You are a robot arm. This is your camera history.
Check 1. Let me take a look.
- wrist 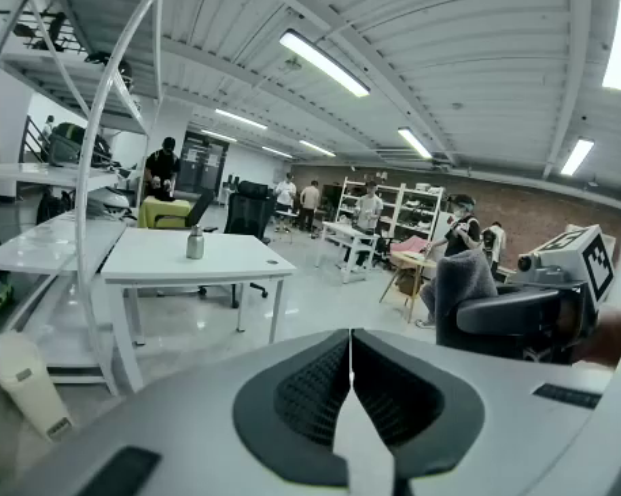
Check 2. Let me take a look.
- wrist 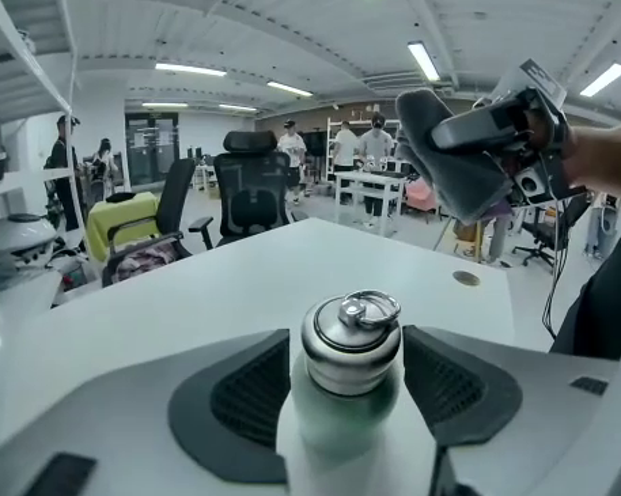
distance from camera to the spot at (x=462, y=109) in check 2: 286cm
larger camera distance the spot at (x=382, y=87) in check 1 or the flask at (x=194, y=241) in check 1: the spot at (x=382, y=87) in check 1
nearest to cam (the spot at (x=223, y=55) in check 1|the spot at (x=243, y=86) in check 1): the spot at (x=223, y=55) in check 1
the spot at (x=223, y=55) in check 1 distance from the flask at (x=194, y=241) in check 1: 324cm
